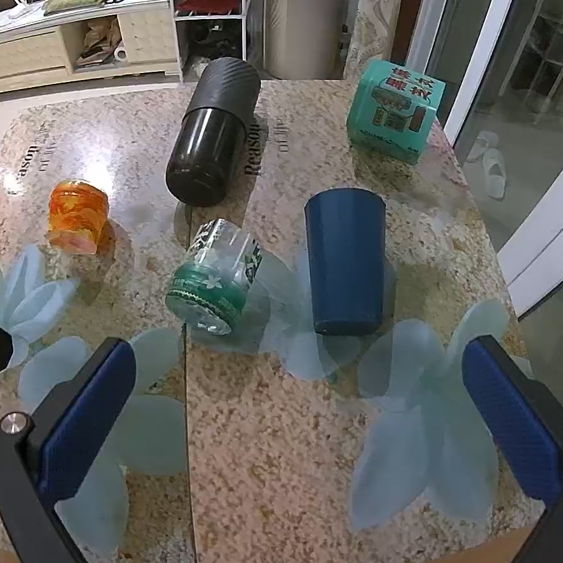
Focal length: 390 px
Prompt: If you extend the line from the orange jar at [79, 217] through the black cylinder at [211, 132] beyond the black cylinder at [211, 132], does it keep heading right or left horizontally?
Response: right

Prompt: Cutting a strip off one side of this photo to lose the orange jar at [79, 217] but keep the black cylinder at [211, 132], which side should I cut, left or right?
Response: left

